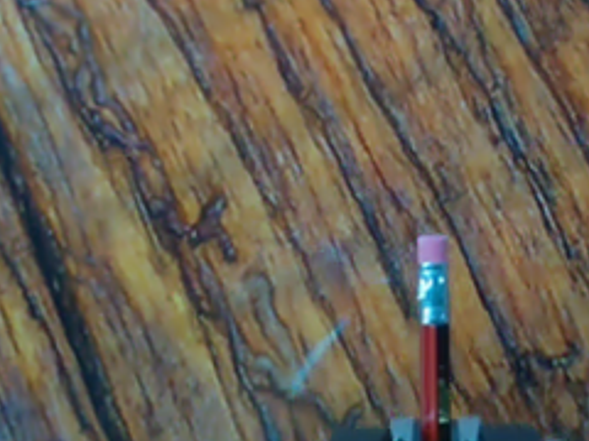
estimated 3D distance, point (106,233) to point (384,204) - 7.9 centimeters.
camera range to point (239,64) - 31.7 centimeters.
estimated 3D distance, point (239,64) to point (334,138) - 3.4 centimeters.
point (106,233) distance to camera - 32.7 centimeters.
